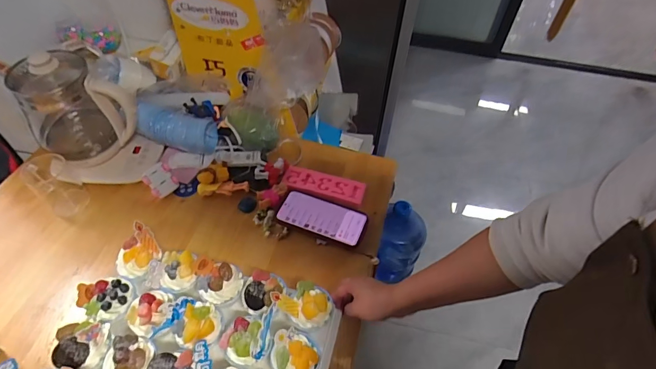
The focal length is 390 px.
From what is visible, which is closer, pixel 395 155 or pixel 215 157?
pixel 215 157

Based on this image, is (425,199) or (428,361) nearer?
(428,361)

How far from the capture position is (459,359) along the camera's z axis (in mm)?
1305

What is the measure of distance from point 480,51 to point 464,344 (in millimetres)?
1837

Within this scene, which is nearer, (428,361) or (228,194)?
(228,194)

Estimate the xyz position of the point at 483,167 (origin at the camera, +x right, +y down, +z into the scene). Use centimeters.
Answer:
(74.2, -8.0, 187.2)

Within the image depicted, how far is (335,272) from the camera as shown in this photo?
2.301 ft

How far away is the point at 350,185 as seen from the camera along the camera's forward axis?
78.5cm

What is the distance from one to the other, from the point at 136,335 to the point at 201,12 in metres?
0.557

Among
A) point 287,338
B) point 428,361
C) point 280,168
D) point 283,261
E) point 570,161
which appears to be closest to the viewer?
point 287,338

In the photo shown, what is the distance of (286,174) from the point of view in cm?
80.1

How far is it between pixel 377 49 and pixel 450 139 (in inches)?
23.50

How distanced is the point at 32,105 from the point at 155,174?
21.9 centimetres

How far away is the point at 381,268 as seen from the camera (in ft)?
4.475

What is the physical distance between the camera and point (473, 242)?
0.492 m

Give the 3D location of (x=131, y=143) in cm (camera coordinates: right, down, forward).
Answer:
(-40.9, -8.5, 81.6)

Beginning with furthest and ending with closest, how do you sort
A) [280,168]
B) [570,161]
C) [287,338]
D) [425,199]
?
[570,161] → [425,199] → [280,168] → [287,338]

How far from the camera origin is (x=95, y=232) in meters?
0.719

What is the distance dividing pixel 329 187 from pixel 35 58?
54.5cm

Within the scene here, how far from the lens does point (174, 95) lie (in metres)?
0.828

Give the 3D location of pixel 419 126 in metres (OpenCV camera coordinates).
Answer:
(0.448, -0.286, 1.935)

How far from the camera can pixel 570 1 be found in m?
2.113

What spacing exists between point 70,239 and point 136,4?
0.483 meters
